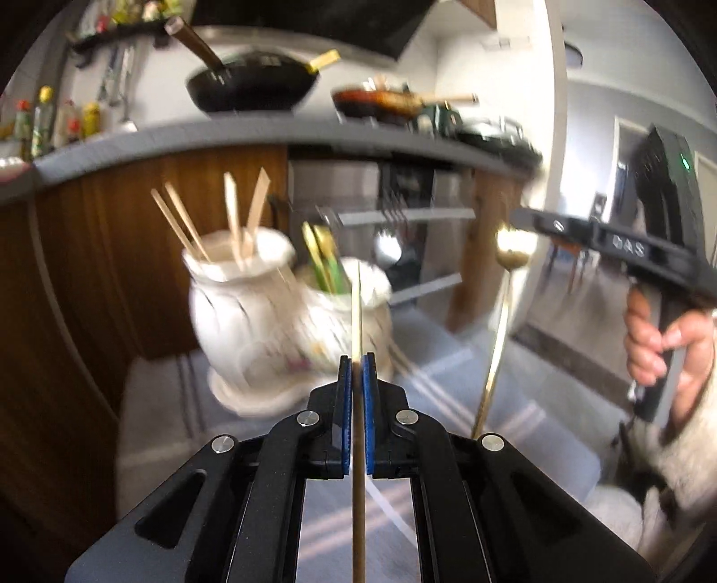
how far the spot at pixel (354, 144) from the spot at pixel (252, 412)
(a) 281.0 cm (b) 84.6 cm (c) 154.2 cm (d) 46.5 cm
(d)

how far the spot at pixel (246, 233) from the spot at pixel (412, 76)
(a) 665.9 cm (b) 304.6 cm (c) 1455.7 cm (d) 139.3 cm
(d)

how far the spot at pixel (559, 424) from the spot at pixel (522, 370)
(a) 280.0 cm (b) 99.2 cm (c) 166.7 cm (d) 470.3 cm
(b)

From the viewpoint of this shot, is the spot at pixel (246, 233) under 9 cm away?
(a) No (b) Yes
(a)

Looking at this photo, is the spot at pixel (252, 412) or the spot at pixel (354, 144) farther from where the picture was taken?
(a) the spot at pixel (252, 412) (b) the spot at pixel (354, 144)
(b)

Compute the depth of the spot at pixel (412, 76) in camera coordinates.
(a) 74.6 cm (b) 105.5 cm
(b)

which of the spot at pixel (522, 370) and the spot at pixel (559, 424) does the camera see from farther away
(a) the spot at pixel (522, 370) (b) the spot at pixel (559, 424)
(a)

